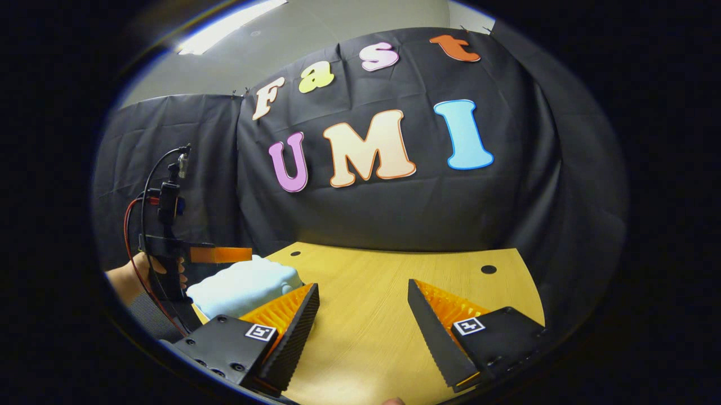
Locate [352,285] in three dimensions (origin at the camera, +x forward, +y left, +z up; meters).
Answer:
(0.525, 0.027, -0.282)

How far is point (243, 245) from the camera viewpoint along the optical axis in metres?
0.991

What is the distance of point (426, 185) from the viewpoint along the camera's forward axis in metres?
0.640

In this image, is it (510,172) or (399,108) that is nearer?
(510,172)

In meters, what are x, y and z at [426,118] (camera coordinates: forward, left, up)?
(0.584, -0.253, 0.389)

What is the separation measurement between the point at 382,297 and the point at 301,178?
0.664 m

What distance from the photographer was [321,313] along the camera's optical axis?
0.404 metres

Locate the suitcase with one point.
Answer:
(243,286)

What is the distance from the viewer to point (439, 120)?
567 mm

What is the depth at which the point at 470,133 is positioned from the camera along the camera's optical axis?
1.747 feet

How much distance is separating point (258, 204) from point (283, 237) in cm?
28.4

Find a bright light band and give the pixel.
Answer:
[225,25]

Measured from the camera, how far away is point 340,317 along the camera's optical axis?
385 mm

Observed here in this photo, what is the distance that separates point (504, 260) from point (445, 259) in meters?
0.233

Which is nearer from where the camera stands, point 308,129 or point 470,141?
point 470,141

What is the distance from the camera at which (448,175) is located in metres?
0.601

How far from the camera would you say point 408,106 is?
23.49 inches

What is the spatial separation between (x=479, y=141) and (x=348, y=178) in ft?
1.817

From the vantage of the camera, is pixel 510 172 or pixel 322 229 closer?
pixel 510 172
